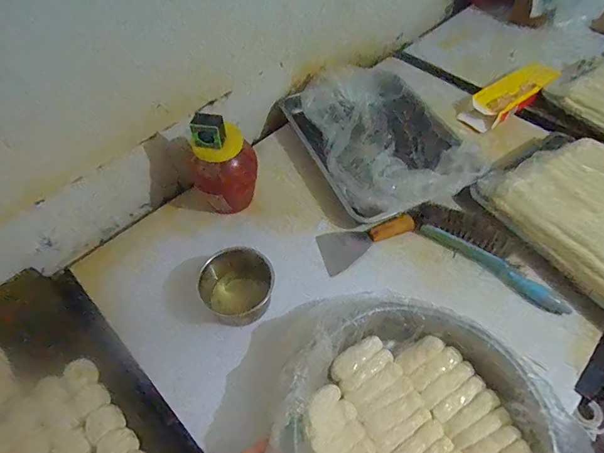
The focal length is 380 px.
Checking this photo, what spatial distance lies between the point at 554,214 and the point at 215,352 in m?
0.693

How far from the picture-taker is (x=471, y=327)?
23.48 inches

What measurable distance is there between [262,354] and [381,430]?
22.1cm

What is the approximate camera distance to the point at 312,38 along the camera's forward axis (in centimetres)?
107.0

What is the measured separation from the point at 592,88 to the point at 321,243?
38.10 inches

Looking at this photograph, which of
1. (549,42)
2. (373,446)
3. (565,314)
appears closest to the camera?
(373,446)

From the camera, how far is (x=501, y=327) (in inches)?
27.87

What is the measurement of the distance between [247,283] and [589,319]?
0.629 m

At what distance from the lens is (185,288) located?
0.705m

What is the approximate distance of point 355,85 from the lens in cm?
110.7

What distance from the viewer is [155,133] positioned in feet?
2.583

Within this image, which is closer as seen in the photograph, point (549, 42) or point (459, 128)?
point (459, 128)

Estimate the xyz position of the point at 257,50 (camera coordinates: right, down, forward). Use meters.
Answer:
(-0.108, -0.425, 0.916)

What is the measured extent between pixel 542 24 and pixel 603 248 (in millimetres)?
989

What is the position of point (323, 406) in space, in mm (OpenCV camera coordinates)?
(33, 272, 574)

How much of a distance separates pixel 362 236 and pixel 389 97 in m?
0.495

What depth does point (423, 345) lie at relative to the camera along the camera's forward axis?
632mm

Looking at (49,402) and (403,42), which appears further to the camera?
(403,42)

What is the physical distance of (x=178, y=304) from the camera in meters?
0.704

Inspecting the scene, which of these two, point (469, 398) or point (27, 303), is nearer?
point (469, 398)

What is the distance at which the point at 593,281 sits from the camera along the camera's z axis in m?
0.694

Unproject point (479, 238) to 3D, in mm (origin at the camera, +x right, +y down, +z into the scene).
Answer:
(368, 24, 784)

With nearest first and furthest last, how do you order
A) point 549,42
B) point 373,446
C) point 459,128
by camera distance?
1. point 373,446
2. point 459,128
3. point 549,42
